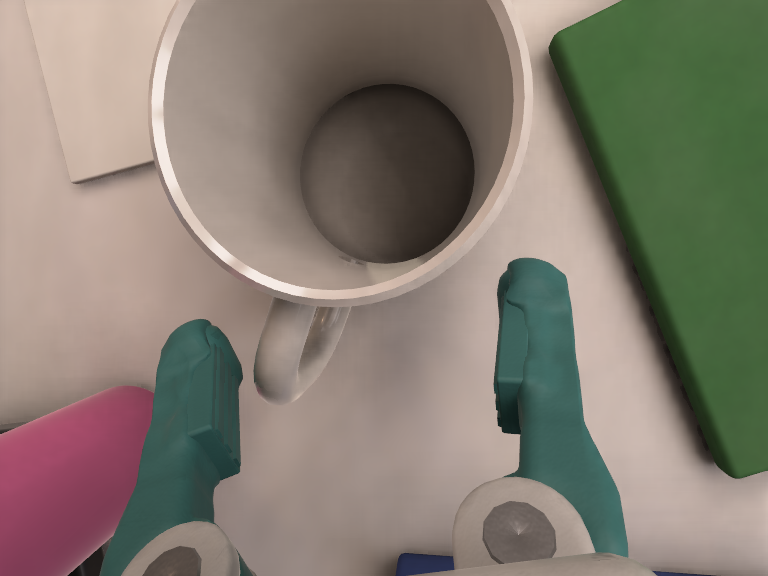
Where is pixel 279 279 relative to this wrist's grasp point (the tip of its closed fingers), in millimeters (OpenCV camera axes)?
(-16, -11, -29)

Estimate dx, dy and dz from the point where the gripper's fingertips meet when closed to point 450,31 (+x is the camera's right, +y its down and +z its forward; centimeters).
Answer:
(2.2, -7.1, -1.5)

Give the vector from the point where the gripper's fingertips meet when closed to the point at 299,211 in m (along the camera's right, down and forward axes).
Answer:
(-0.026, -0.037, 0.042)

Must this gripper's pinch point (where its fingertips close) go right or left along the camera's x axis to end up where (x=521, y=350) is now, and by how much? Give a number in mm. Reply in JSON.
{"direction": "right", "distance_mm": 33}

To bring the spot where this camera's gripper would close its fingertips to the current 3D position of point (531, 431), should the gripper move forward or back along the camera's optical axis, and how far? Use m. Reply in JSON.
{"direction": "back", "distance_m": 0.049}

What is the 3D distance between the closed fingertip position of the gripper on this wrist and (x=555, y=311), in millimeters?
51

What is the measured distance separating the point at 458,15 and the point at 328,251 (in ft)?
0.278

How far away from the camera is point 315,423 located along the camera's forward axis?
0.188 m

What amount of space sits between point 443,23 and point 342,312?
92mm

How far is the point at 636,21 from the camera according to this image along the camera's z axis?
0.479 feet

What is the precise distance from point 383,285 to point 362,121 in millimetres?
101

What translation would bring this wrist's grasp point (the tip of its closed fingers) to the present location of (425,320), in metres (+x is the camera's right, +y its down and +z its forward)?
(0.022, 0.004, 0.055)

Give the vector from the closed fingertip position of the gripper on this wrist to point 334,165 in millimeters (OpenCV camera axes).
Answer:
(-13, -56, 48)

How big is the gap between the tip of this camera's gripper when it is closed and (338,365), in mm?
67

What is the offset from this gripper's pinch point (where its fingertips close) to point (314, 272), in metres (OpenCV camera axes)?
(-0.012, -0.013, -0.008)

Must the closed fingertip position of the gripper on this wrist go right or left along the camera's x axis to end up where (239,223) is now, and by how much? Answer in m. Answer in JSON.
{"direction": "left", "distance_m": 0.030}

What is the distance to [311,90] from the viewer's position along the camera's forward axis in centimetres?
14.9

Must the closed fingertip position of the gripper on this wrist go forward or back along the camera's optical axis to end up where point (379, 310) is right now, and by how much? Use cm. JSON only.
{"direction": "forward", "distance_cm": 5.7}

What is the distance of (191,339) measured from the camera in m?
0.111

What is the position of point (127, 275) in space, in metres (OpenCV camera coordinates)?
(-0.112, -0.005, 0.194)
